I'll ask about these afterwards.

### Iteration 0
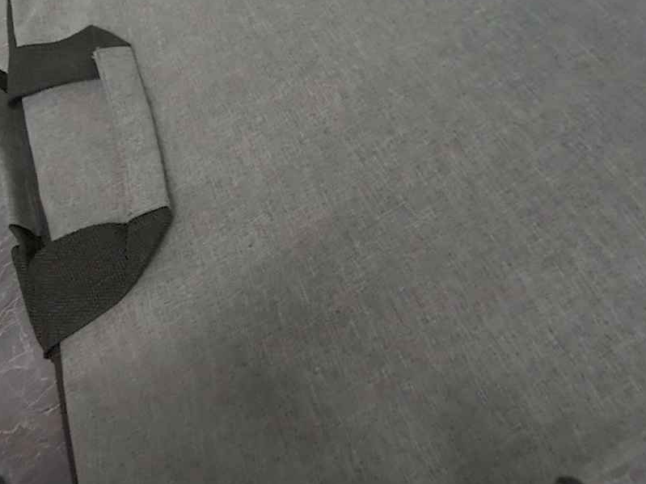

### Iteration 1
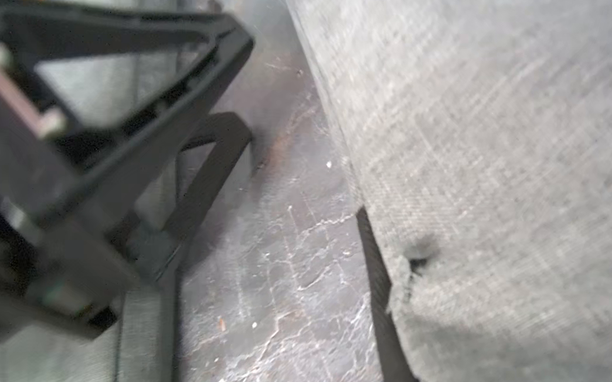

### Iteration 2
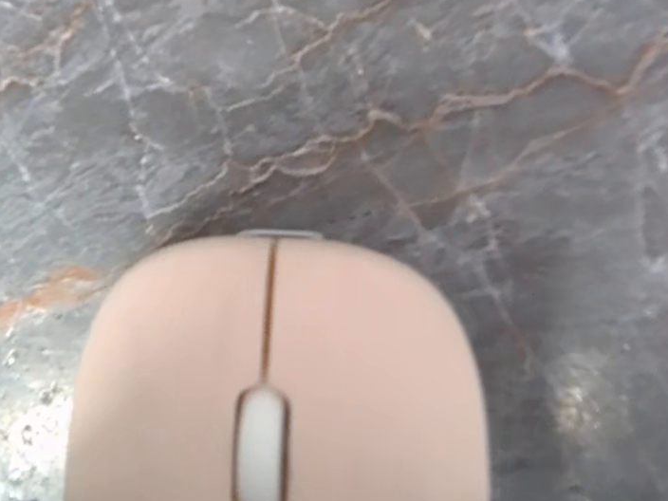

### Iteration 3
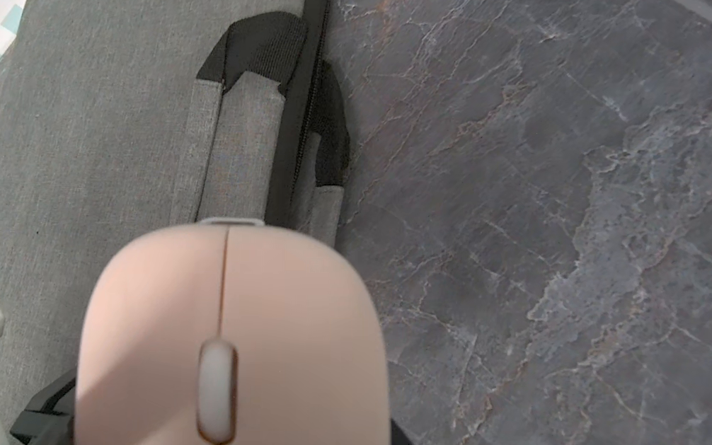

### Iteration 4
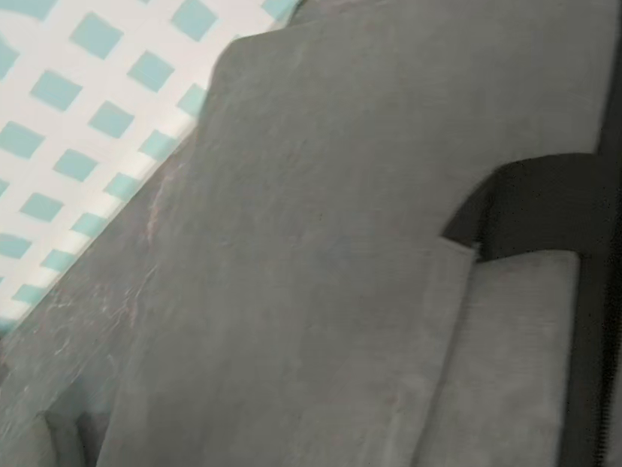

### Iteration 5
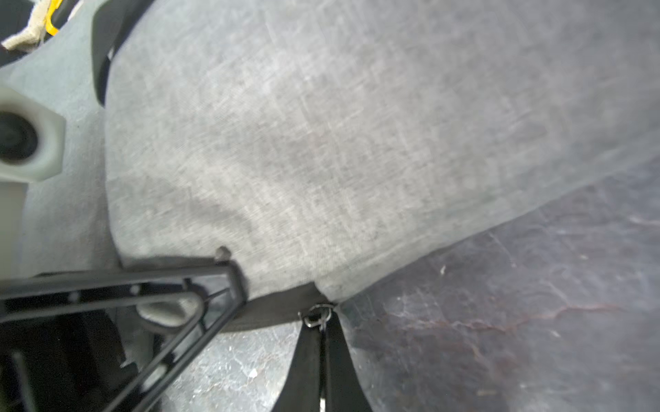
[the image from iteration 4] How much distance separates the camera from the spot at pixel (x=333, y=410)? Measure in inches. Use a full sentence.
The z-distance from the camera to the spot at pixel (x=333, y=410) is 9.8 inches.

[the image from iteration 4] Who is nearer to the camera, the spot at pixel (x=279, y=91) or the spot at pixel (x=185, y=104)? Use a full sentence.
For the spot at pixel (x=279, y=91) versus the spot at pixel (x=185, y=104), closer to the camera is the spot at pixel (x=279, y=91).

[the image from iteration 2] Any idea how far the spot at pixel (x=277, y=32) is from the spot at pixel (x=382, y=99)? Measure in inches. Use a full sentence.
The spot at pixel (x=382, y=99) lies at a distance from the spot at pixel (x=277, y=32) of about 0.7 inches.

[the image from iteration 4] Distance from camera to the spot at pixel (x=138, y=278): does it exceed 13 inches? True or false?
True.

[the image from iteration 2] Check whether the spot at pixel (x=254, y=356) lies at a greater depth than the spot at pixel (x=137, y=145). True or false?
False.

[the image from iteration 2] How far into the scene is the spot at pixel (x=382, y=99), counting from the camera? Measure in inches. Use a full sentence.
The distance between the lens and the spot at pixel (x=382, y=99) is 3.7 inches.

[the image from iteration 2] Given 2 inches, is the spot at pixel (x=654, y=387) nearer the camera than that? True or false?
False.

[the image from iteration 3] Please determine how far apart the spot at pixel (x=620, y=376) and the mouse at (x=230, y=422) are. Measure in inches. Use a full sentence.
The Euclidean distance from the spot at pixel (x=620, y=376) to the mouse at (x=230, y=422) measures 6.8 inches.

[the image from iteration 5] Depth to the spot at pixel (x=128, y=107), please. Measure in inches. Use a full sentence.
The estimated depth of the spot at pixel (x=128, y=107) from the camera is 3.9 inches.

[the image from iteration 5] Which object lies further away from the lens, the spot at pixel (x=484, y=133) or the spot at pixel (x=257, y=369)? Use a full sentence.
When the spot at pixel (x=484, y=133) and the spot at pixel (x=257, y=369) are compared by camera distance, the farther is the spot at pixel (x=257, y=369).

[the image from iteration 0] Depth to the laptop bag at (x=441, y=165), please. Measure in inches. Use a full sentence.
The laptop bag at (x=441, y=165) appears at a camera distance of 8.1 inches.

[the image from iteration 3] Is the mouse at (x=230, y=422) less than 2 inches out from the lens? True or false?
False.

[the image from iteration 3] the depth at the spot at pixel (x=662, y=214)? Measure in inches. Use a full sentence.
The photo places the spot at pixel (x=662, y=214) at a depth of 8.4 inches.

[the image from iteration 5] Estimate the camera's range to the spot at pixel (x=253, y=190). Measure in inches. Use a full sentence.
From the lens, the spot at pixel (x=253, y=190) is about 3.2 inches away.

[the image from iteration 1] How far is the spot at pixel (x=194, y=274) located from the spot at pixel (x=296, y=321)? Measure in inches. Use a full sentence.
The spot at pixel (x=296, y=321) lies at a distance from the spot at pixel (x=194, y=274) of about 3.2 inches.

